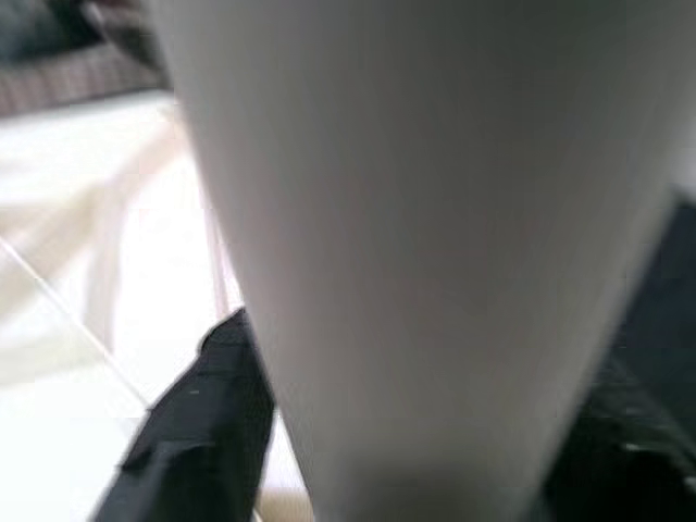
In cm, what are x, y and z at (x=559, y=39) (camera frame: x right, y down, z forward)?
(1.8, -1.8, 3.7)

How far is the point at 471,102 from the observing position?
0.131 ft

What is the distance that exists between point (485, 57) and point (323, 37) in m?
0.01

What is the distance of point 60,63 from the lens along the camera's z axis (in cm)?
81.9

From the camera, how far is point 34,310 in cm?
26.1

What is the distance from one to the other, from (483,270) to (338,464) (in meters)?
0.04

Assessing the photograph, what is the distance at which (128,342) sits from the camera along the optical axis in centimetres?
24.0

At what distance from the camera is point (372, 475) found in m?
0.06

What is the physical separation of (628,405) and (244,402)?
5.6 cm

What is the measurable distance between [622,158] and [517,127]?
0.01 metres

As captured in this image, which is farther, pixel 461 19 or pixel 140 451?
pixel 140 451

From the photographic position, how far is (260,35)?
41 millimetres

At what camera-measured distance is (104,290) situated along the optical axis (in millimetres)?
271

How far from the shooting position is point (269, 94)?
4.4 cm

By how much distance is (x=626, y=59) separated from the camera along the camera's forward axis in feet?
0.13

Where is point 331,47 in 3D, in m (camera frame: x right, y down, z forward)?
(-0.002, -0.019, 0.040)

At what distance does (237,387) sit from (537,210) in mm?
50

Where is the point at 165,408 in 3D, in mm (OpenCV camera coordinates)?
(-27, 22, 64)
